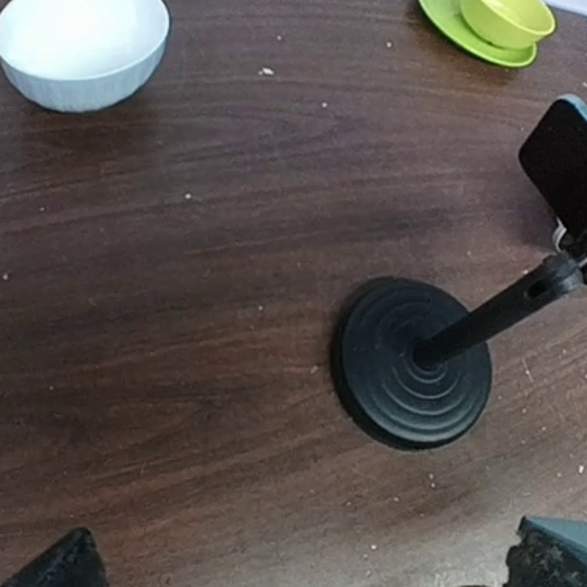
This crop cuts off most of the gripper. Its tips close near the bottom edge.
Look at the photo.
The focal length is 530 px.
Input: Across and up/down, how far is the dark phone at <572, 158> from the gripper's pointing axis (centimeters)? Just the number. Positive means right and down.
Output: +14.5, -4.7
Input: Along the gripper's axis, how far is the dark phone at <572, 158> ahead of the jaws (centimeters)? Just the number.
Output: 20.4
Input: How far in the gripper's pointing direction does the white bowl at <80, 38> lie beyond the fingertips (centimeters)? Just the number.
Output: 31.3
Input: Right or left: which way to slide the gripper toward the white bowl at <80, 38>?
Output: left
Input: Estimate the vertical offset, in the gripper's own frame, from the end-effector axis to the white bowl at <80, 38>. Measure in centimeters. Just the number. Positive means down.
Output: -11.9
